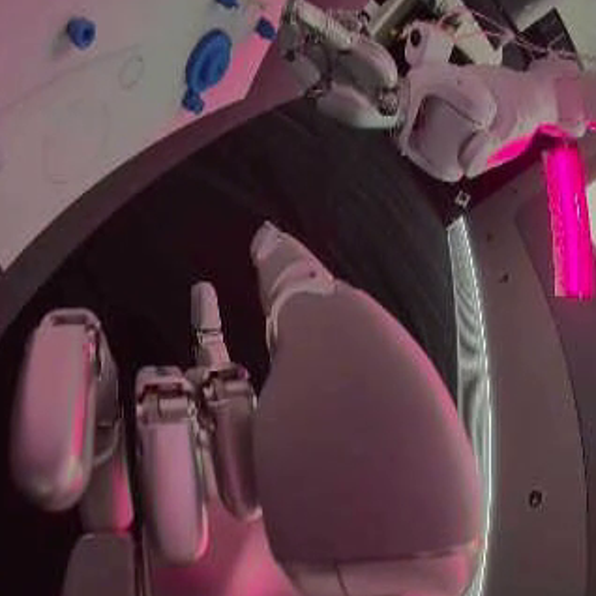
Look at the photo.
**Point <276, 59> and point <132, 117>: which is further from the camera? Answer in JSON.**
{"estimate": "point <276, 59>"}

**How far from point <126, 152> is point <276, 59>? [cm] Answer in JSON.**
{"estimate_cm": 33}

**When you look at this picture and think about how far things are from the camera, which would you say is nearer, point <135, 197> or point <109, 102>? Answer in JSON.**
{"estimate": "point <109, 102>"}

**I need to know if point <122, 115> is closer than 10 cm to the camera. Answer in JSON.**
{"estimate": false}

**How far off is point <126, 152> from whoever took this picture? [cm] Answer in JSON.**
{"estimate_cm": 21}

